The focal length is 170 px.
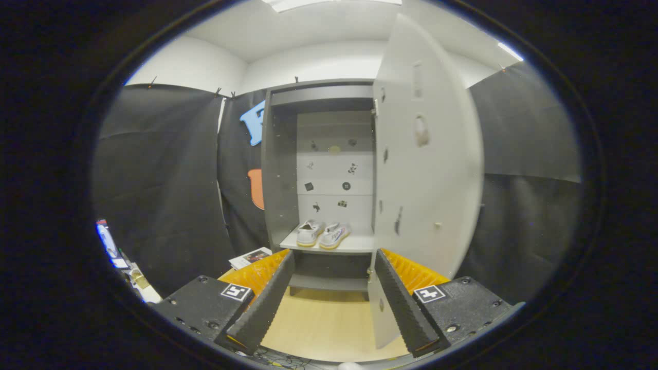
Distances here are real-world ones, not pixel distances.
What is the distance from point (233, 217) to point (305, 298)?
857 mm

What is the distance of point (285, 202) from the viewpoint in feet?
2.155

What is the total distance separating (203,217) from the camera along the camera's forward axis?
869mm

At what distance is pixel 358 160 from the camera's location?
75.6 cm

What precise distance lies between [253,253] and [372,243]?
0.685 m

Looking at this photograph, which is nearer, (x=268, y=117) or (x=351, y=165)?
(x=268, y=117)

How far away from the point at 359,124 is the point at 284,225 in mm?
632

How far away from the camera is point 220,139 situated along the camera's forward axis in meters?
1.008

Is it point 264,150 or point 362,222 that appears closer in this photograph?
point 264,150

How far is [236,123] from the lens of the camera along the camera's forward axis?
3.354ft

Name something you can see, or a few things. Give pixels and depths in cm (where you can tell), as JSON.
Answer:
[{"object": "shelf", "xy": [354, 243], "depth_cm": 58.8}, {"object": "wooden floor", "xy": [324, 324]}, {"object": "shoe cabinet", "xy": [318, 169], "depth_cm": 78.1}, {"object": "booklet", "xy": [250, 257], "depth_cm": 75.5}]

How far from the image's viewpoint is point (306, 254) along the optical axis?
0.833 meters

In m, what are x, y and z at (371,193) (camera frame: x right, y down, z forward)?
(0.178, 0.036, 0.761)

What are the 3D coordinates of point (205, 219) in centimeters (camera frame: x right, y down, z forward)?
(-90.8, 25.9, 88.4)

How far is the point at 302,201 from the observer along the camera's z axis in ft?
2.629

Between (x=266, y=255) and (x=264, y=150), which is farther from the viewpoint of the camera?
(x=266, y=255)

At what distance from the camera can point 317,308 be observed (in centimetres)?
53.4

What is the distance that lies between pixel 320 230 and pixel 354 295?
1.395ft
